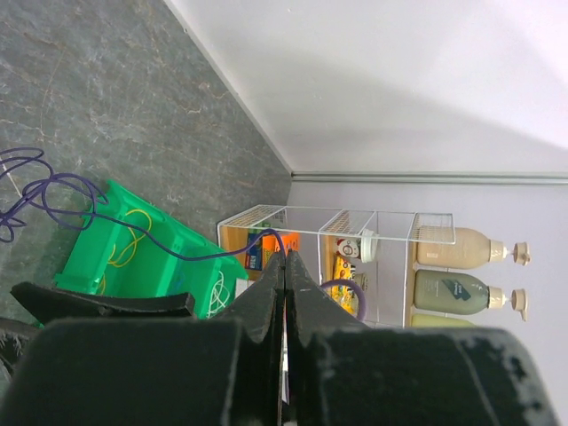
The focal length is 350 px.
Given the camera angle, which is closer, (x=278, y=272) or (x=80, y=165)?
(x=278, y=272)

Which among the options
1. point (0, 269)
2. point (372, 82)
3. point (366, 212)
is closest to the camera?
point (0, 269)

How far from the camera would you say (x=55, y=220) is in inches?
17.74

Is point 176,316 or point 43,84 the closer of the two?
point 176,316

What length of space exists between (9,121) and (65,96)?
0.260ft

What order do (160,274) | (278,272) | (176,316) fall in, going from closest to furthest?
1. (278,272)
2. (176,316)
3. (160,274)

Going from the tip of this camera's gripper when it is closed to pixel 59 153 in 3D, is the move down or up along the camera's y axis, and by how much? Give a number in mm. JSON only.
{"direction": "up", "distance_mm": 98}

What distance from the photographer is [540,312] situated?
32.15 inches

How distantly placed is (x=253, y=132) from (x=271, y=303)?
0.85 meters

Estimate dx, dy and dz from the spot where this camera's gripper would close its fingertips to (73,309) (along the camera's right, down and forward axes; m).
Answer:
(-0.157, 0.051, 0.105)

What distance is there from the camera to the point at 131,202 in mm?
509

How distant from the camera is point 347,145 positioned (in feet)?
3.20

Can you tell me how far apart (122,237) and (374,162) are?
2.421 ft

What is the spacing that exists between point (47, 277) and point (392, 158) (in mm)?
852

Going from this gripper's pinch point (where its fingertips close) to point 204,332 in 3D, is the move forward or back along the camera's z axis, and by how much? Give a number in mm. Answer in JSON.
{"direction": "back", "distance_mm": 116}

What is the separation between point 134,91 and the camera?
1.825ft

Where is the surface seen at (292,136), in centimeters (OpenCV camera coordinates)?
(0.8, -21.9, 98.3)

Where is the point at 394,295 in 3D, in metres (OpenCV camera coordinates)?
(0.273, 0.214, 0.903)

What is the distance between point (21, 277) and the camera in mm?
419

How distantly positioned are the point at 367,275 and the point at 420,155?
363 millimetres

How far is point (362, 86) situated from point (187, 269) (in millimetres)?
528

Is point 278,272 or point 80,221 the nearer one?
point 278,272

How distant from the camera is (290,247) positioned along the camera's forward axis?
2.848 feet

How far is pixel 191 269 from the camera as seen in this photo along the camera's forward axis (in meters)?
0.66

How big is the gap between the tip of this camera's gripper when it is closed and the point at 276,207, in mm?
776

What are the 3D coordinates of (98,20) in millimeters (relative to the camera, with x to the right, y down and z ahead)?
(-274, -276, 492)

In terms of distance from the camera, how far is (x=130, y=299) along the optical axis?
10.79 inches
